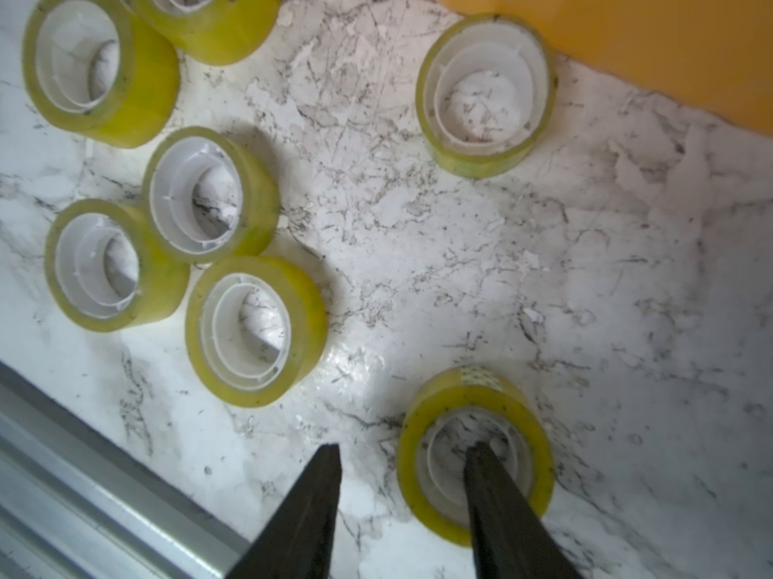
<question>what sideways move puts the gripper in line with the storage box at (x=704, y=55)?
1: left: 4 inches
2: right: 4 inches</question>
<answer>2: right: 4 inches</answer>
<question>If the hand keeps moving straight where it points, how far until the fingertips are level with the storage box at (x=704, y=55)?
1: 2 inches
2: 5 inches</question>
<answer>1: 2 inches</answer>
<question>Are the gripper fingertips closer than 2 inches to the tape roll at (x=472, y=393)?
1: No
2: Yes</question>
<answer>2: Yes</answer>
<question>Which direction, up or down in its own view, must the hand go to point right at the storage box at (x=704, y=55)?
1: down
2: up</question>
<answer>2: up</answer>
